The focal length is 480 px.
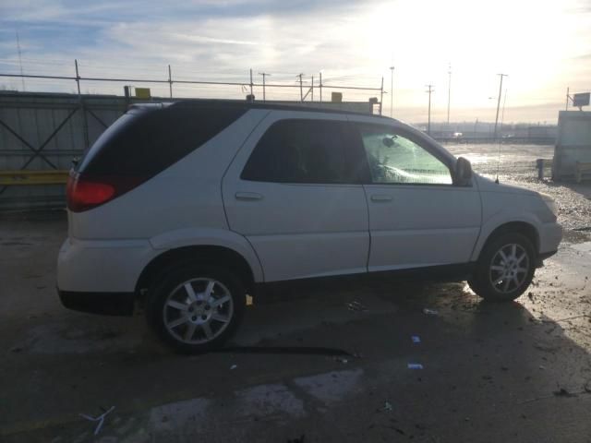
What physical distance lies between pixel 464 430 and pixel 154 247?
7.92 feet

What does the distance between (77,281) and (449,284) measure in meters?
4.13

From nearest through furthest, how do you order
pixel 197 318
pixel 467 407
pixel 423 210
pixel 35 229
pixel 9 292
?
pixel 467 407 → pixel 197 318 → pixel 423 210 → pixel 9 292 → pixel 35 229

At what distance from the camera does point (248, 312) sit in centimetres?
482

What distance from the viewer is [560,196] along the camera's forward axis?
12.9 metres

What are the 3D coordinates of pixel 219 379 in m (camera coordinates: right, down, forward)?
(-0.56, 1.15, 3.49)

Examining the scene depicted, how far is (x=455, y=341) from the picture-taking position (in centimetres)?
421

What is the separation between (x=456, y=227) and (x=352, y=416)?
7.67 feet

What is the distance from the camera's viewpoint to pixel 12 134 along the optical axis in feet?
33.4

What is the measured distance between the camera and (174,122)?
3.70 meters

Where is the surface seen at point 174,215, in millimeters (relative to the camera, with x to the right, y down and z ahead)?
(-901, -45, 3549)

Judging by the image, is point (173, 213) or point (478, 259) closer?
point (173, 213)

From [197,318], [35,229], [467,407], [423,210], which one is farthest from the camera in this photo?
[35,229]

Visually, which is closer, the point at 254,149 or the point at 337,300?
the point at 254,149

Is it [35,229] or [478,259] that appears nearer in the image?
[478,259]

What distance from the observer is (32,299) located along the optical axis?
200 inches

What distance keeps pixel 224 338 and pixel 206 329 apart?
0.19 metres

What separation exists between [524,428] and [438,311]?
6.46ft

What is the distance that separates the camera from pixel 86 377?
3.50 meters

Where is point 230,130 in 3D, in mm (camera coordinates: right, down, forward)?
(-519, -725, 3811)

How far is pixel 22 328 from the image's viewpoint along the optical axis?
434cm

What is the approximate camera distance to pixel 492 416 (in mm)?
3074

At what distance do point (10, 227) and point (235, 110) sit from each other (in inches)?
279
